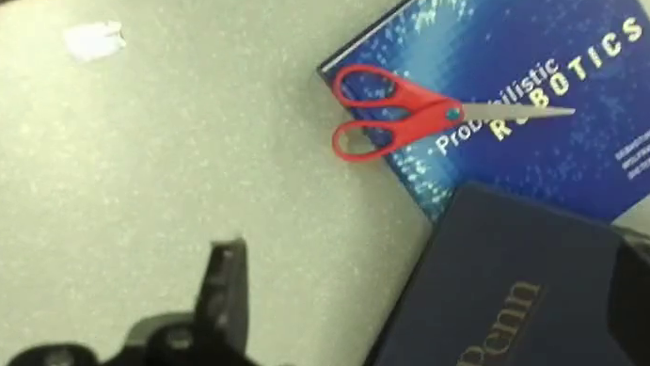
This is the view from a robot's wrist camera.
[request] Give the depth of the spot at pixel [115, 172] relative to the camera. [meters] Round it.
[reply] Around 0.52 meters.
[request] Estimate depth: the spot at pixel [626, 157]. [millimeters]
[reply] Around 540 millimeters.
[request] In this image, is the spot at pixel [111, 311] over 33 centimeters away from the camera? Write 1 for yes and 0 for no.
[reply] 1
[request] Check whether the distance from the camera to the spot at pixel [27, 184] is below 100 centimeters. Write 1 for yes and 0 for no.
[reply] 1
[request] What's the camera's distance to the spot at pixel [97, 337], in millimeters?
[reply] I'd say 553 millimeters.
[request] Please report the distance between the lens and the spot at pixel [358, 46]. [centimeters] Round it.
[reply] The spot at pixel [358, 46] sits about 49 centimeters away.
